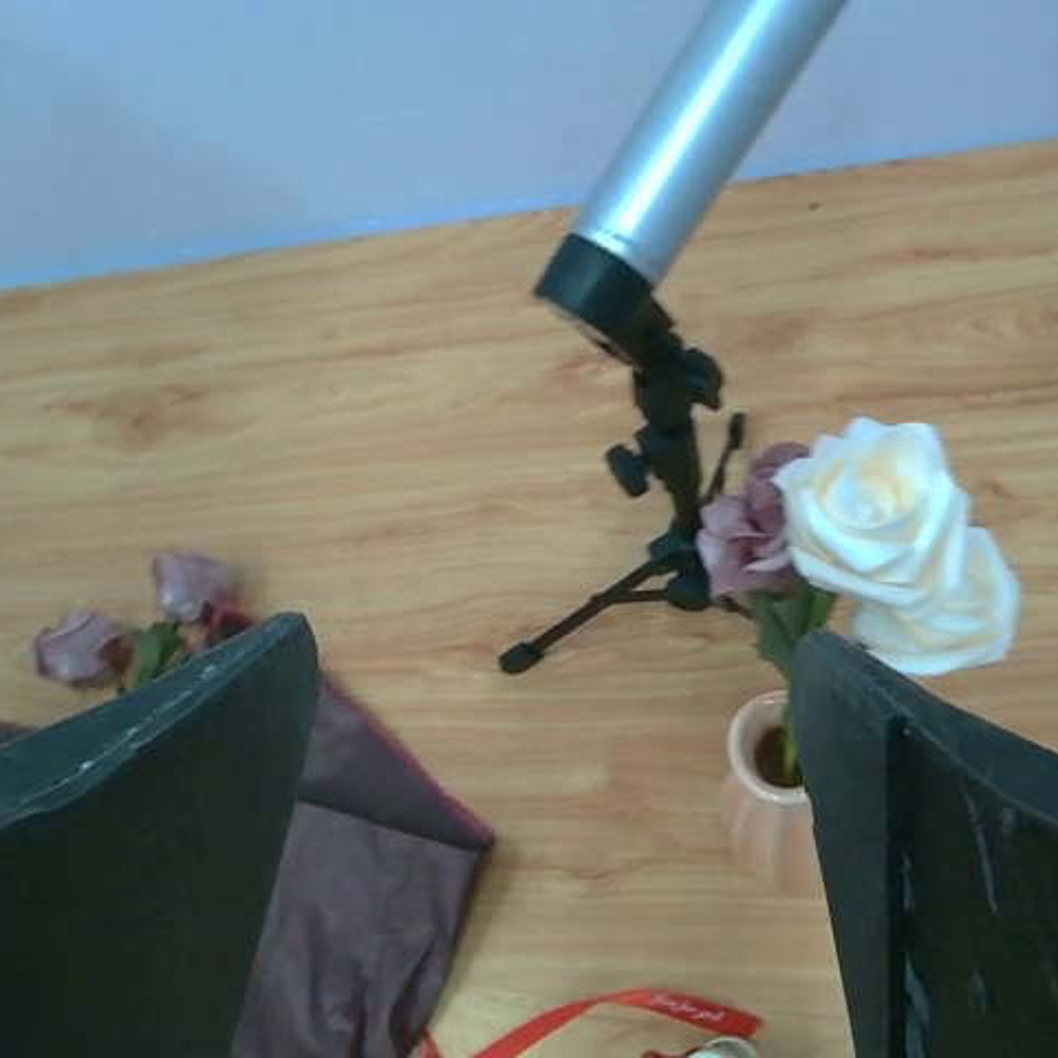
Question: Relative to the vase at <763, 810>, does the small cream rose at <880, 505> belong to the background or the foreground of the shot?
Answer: the foreground

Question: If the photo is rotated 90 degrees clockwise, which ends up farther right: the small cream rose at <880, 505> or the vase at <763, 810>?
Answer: the small cream rose

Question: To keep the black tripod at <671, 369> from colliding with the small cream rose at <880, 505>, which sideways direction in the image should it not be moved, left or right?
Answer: right

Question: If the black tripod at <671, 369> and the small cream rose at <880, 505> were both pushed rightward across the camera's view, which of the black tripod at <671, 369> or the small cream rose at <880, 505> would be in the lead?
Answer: the small cream rose

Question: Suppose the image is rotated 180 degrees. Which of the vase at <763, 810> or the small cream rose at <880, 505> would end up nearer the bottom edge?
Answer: the small cream rose

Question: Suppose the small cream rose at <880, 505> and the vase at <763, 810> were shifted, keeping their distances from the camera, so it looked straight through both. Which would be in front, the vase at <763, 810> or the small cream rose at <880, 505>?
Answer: the small cream rose

